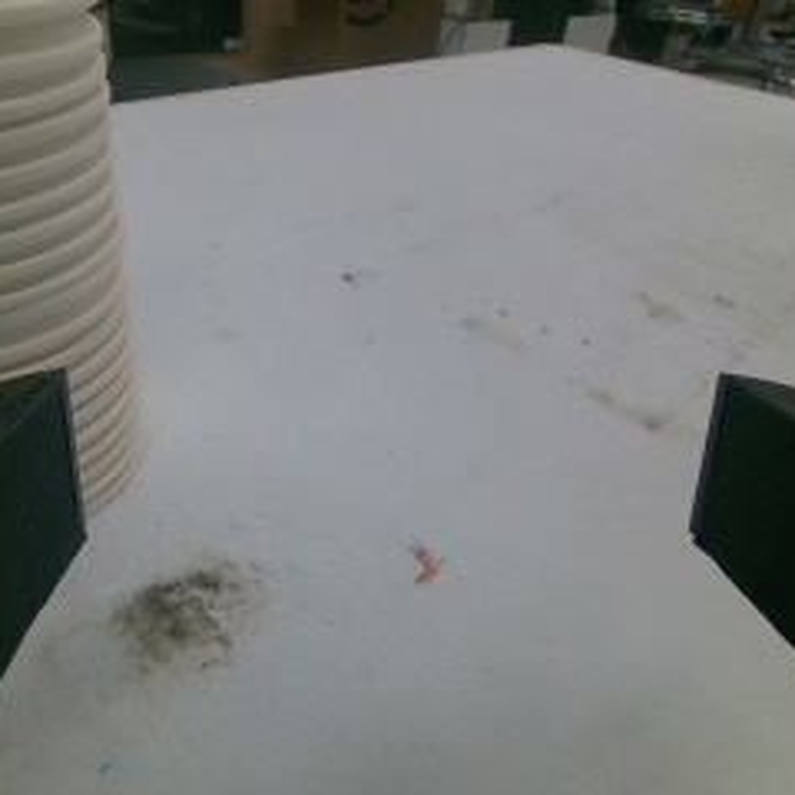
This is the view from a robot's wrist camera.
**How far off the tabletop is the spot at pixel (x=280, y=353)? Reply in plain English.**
It's 0 mm up.

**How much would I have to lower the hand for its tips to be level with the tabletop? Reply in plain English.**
I'd estimate 54 mm.

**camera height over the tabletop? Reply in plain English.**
The camera is at 127 mm.

